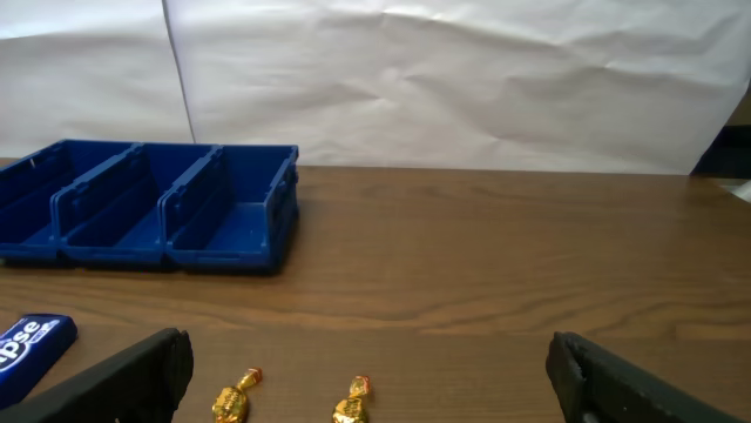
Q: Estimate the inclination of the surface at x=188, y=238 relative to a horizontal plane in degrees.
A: 87°
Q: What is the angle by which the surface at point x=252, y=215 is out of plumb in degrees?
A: 88°
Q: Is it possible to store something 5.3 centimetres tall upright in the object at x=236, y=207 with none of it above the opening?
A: Yes
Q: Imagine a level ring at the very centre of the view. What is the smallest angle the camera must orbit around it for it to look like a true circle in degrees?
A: 60°
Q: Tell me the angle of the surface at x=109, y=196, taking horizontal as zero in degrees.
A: 89°
